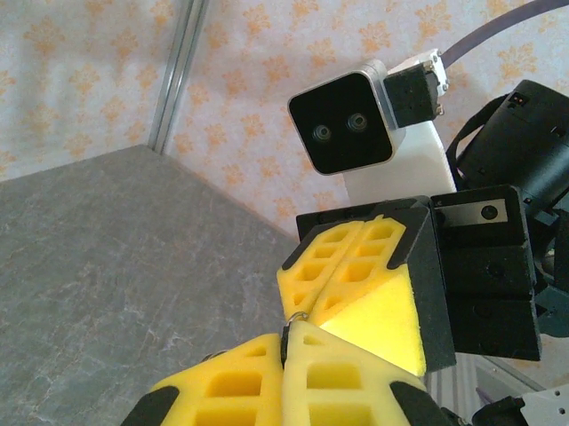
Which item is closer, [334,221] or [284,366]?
[284,366]

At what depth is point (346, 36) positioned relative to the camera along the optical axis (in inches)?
23.82

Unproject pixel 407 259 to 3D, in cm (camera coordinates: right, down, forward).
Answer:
(3.9, 1.4, 10.6)

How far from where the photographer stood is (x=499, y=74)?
54.2cm

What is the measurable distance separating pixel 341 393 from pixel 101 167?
71.7 centimetres

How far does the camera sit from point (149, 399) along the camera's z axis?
2.39 inches

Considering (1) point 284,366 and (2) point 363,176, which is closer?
(1) point 284,366

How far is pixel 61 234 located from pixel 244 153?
1.279ft

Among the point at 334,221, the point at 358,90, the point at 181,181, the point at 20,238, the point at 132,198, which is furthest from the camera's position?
the point at 181,181

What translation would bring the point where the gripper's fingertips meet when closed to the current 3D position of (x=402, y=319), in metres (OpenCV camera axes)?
(0.034, -0.004, 0.007)

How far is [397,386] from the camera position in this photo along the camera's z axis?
0.062 meters

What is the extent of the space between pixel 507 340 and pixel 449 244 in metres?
0.043

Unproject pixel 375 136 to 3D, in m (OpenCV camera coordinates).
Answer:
(0.042, -0.034, 0.153)

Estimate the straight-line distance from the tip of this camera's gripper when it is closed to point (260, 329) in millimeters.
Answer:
450

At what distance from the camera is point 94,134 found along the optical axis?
66.0 cm

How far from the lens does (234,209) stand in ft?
2.441

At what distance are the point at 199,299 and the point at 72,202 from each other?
0.266 metres

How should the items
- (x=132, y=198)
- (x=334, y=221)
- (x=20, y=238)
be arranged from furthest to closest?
(x=132, y=198), (x=20, y=238), (x=334, y=221)

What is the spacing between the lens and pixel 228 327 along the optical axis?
49.8 cm

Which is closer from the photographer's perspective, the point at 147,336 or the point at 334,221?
the point at 334,221

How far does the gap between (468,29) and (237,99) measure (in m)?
0.426

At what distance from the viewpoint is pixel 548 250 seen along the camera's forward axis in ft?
0.683

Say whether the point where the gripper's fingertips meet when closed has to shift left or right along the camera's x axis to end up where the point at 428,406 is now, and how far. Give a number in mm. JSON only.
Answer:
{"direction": "right", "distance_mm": 23}

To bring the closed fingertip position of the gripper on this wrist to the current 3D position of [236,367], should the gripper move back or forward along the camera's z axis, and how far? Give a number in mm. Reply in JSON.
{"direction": "back", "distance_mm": 22}

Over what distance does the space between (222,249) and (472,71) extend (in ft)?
1.670

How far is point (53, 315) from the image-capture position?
0.409m

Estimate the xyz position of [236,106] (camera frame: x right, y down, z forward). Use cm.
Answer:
(-9.1, -22.4, 73.1)
